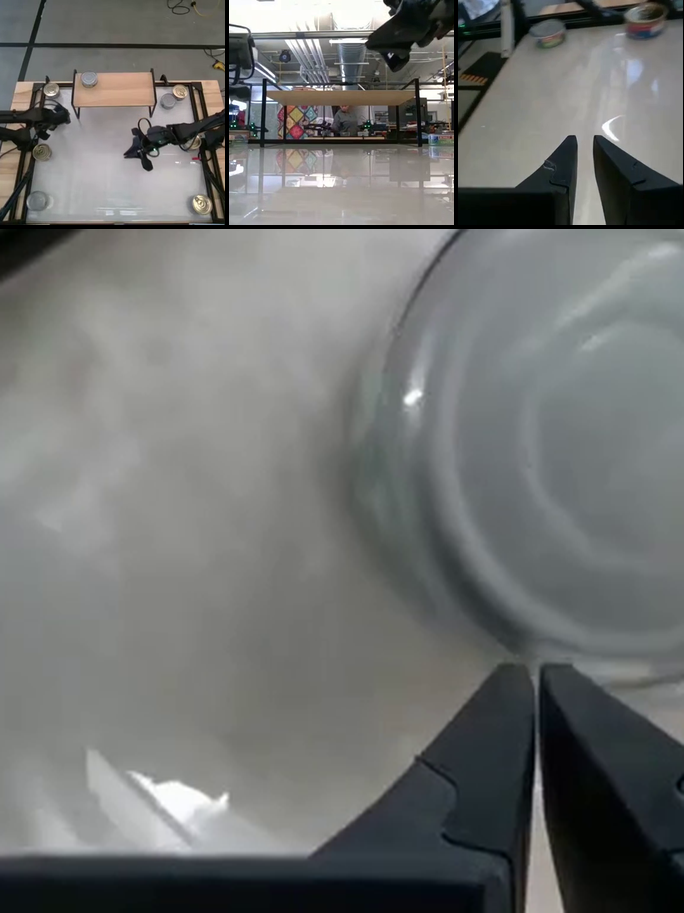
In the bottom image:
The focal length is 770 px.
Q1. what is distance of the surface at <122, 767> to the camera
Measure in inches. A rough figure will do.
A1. Roughly 5 inches.

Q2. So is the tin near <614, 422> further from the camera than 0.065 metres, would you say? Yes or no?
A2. Yes.

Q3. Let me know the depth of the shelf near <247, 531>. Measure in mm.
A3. Roughly 140 millimetres.

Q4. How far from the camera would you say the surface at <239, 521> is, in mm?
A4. Roughly 139 millimetres.

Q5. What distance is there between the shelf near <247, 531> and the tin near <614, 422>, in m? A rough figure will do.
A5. Roughly 0.07 metres.

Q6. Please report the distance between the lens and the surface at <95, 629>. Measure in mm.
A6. Roughly 137 millimetres.

